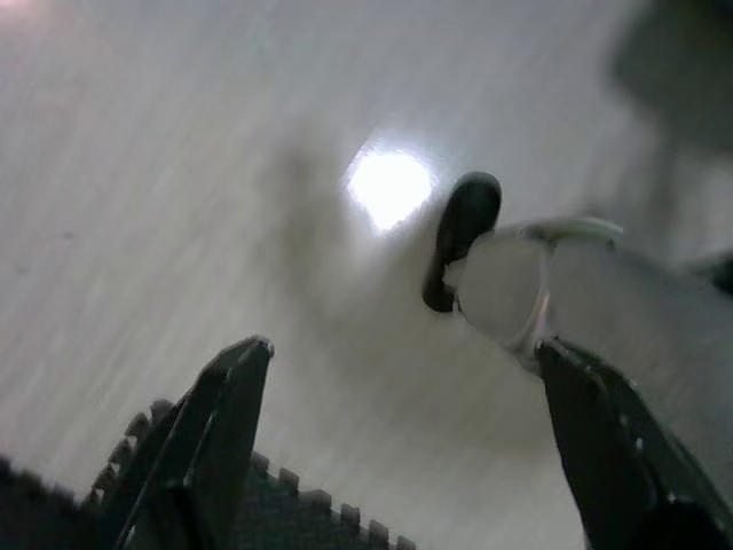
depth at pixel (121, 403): 0.61 meters
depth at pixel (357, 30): 0.55 meters
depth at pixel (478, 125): 0.56 meters
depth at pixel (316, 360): 0.60 meters
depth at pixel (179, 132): 0.56 meters
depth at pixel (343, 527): 0.62 meters
